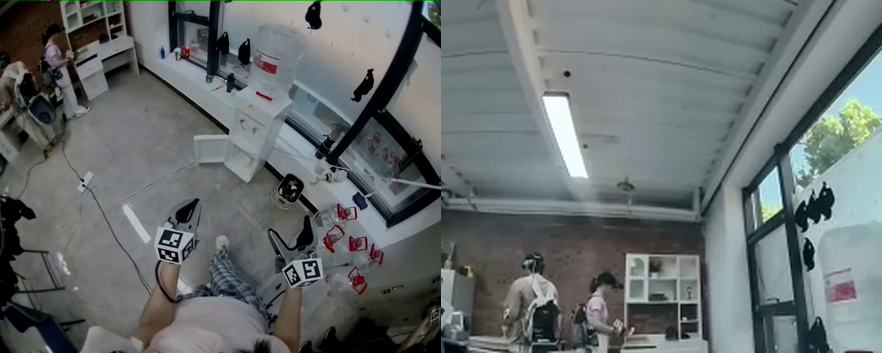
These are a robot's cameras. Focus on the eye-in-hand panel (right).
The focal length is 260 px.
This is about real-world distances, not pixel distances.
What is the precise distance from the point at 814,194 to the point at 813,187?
6.8 centimetres

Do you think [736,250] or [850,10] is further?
[736,250]

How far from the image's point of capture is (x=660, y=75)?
2266 millimetres

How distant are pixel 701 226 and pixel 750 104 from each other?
8.168 ft

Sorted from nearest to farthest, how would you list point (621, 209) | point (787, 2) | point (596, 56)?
1. point (787, 2)
2. point (596, 56)
3. point (621, 209)

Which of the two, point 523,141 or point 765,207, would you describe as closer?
point 765,207

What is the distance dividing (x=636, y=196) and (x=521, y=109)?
2.133 meters

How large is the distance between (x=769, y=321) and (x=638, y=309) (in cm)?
191.5

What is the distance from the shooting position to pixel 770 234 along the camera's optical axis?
7.880 feet

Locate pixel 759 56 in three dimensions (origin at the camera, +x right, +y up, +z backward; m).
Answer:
(0.735, 1.008, -1.961)

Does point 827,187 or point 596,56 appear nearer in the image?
point 827,187

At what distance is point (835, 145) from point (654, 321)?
3.221 meters

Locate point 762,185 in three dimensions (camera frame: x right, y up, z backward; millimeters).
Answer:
(1197, -83, -2913)

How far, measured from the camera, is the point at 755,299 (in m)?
2.488

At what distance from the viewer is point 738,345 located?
7.488ft

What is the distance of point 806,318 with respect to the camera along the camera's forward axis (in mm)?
1513

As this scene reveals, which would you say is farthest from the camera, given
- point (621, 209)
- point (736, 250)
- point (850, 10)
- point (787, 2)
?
point (621, 209)

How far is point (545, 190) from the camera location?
13.536 feet

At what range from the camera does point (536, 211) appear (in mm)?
3981

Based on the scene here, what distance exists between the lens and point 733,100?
7.956 feet

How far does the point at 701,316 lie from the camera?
3.220 meters

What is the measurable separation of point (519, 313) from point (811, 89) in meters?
2.983

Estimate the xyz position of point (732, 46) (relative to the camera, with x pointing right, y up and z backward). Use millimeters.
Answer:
(499, 1041, -1933)
